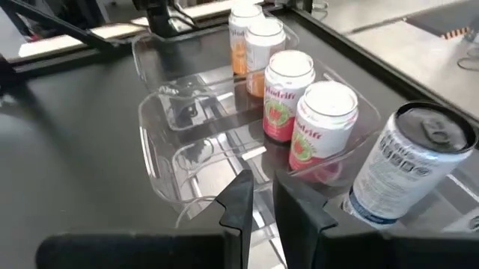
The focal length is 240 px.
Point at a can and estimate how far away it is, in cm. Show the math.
Location: (426, 141)
Endpoints: (379, 137), (429, 191)
Apparent size = √((429 - 379)² + (191 - 137)²) = 74 px
Physical size ≈ 5.9 cm
Distance = focal length × physical size / apparent size = 240 × 5.9 / 74 = 19.1 cm
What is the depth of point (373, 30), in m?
2.52
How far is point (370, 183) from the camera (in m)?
0.23
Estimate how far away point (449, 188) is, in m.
0.28
